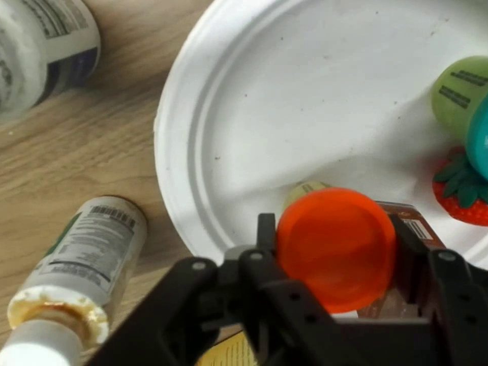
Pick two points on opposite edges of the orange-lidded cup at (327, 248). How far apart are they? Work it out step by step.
True size ≈ 4.9 cm
Opposite edges: (277, 236), (394, 264)
Size in the image = √((394 - 277)² + (264 - 236)²) = 120 px
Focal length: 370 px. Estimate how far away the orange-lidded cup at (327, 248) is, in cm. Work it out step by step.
Distance from the camera = focal length × true size / size in the image = 370 × 4.9 / 120 = 15.1 cm
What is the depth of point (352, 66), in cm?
18.3
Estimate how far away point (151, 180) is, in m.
0.21
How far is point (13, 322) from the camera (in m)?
0.15
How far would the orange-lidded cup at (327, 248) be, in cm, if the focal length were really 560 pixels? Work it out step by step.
Distance from the camera = focal length × true size / size in the image = 560 × 4.9 / 120 = 22.9 cm
